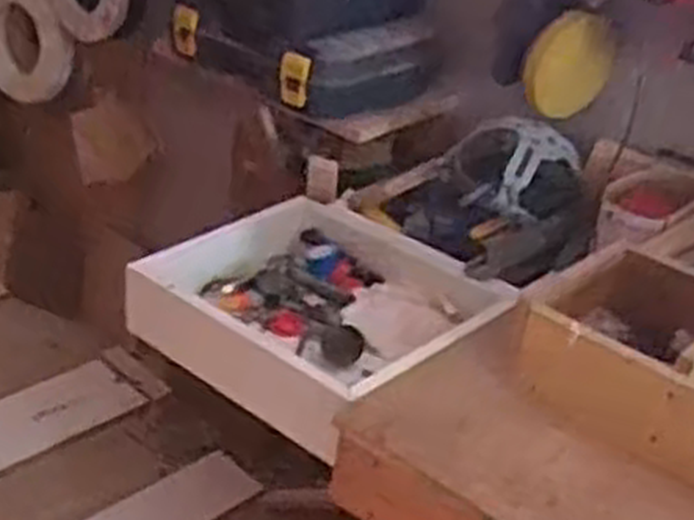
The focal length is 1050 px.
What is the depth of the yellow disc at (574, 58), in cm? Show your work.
Edges: (567, 11), (567, 119)
True span ≈ 15.2 cm
Apparent span = 119 - 11 = 108 px
Depth = focal length · true span / apparent span = 1050 · 15.2 / 108 = 147.8 cm
